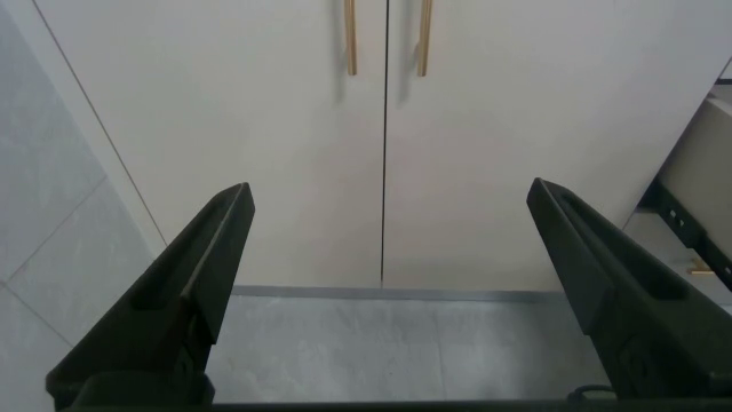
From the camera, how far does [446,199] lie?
583 mm

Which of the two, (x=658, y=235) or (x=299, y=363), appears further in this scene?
(x=299, y=363)

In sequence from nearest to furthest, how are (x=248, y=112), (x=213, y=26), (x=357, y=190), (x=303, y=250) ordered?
(x=213, y=26) → (x=248, y=112) → (x=357, y=190) → (x=303, y=250)

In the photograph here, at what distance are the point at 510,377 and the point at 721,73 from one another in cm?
58.3

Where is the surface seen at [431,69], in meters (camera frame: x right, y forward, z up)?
(0.080, 0.438, 0.165)

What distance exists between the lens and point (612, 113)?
1.571 ft

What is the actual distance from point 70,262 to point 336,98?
43.0 centimetres

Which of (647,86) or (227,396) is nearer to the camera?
(647,86)

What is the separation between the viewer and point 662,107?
0.473m

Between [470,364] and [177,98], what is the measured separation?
2.272 feet

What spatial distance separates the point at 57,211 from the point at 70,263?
76 millimetres

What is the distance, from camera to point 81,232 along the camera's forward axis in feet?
1.721

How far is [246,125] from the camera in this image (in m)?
0.491

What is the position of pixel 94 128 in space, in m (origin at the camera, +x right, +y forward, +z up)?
(-0.364, 0.497, 0.108)

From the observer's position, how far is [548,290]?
2.453 feet

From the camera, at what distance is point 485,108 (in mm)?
473

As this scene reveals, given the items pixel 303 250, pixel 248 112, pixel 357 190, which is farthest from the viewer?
pixel 303 250

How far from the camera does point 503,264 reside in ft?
2.285

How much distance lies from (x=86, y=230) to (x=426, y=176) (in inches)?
19.66

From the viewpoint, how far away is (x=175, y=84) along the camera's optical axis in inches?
17.78

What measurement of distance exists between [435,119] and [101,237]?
1.714 ft

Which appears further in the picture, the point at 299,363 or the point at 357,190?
the point at 299,363

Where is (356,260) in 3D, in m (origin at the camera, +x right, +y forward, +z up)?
(-0.014, 0.691, -0.095)
